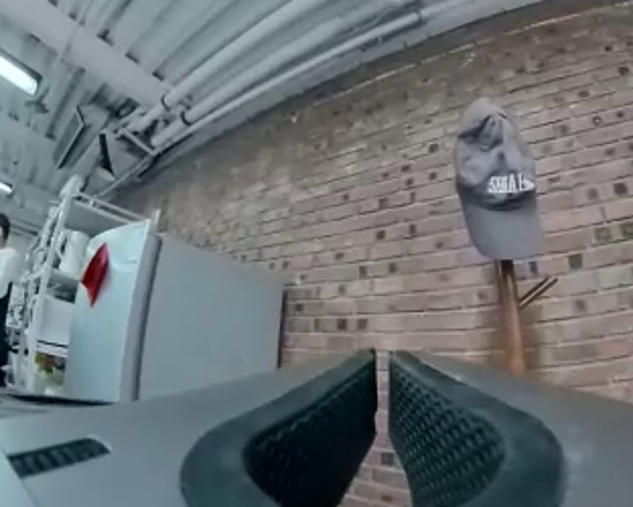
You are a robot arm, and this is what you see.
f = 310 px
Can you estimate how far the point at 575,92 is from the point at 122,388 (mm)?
1522mm
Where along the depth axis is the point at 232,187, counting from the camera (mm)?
1697mm
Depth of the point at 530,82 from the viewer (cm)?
78.1cm
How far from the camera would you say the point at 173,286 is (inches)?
31.7in
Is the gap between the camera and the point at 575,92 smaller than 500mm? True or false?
False
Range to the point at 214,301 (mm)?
907mm
